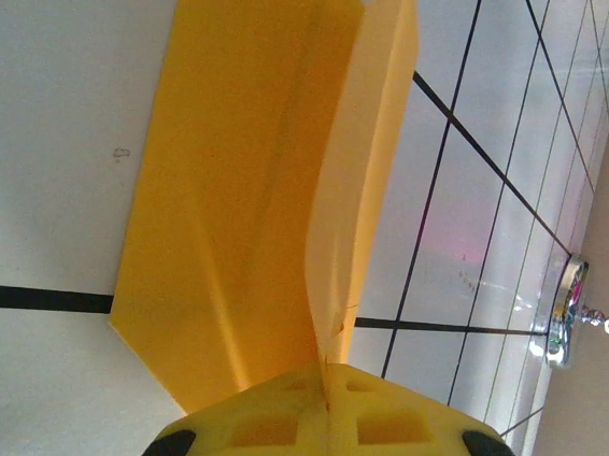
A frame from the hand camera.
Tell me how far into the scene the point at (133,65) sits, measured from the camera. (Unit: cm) 8.6
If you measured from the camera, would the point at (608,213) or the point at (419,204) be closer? point at (419,204)
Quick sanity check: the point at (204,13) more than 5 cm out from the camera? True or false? True.
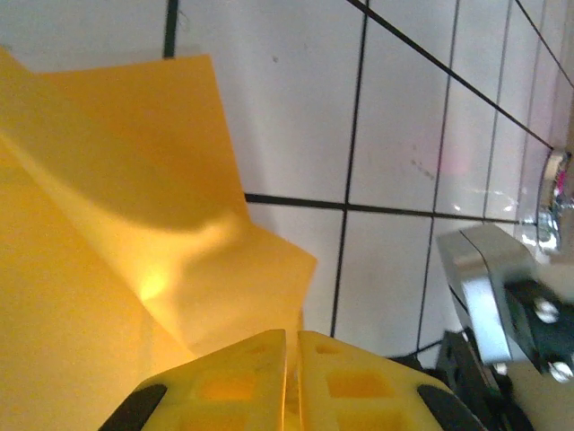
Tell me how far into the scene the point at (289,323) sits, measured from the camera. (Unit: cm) 16.5
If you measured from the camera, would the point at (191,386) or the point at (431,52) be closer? point at (191,386)
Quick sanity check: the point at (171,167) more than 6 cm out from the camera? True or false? True.
